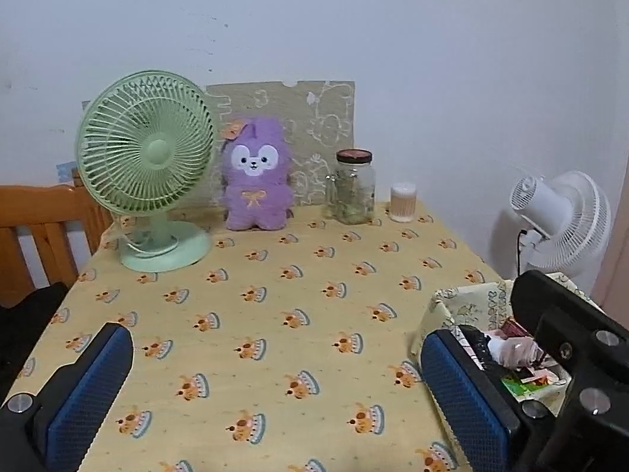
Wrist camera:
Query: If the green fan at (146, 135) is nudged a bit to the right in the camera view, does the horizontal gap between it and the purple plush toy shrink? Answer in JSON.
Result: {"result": "yes"}
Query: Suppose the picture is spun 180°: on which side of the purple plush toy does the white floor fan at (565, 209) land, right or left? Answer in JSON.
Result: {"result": "left"}
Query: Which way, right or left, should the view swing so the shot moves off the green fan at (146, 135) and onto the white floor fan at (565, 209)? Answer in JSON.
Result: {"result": "right"}
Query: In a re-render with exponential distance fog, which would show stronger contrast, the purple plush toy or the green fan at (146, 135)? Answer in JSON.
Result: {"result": "the green fan"}
